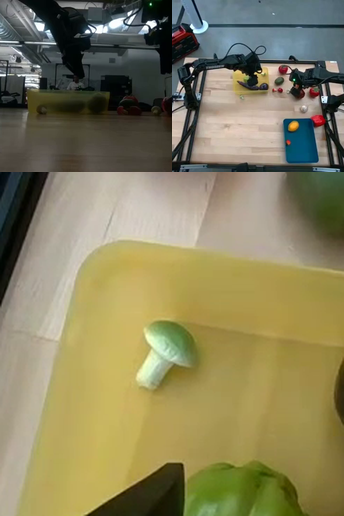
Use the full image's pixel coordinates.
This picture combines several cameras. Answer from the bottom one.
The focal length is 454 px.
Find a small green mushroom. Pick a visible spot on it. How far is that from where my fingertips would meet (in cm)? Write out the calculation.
Where the fingertips would meet: pixel (278, 481), depth ≈ 11.0 cm
Small green mushroom: pixel (165, 351), depth ≈ 22.7 cm
Forward = object depth - fingertip depth = 22.7 - 11.0 = 11.7 cm
Right of the fingertips ≈ -4.5 cm
Down from the fingertips ≈ -4.4 cm
Straight-line distance = √(forward² + right² + down²) = √(11.7² + (-4.5)² + (-4.4)²) = 13.3 cm
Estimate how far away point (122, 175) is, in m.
0.268
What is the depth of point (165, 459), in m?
0.237
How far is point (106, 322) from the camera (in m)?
0.232
